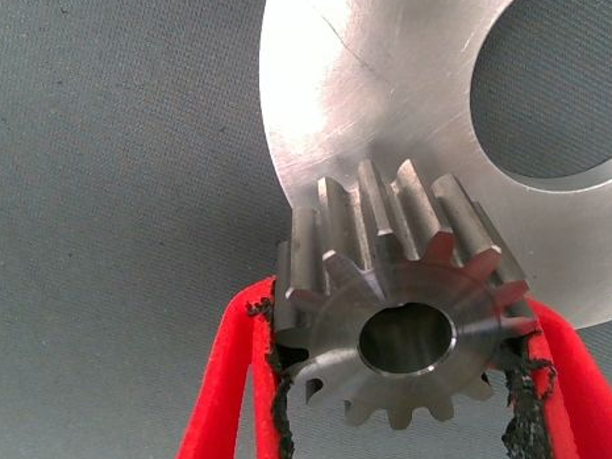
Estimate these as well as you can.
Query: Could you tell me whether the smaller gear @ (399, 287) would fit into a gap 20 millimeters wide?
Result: No.
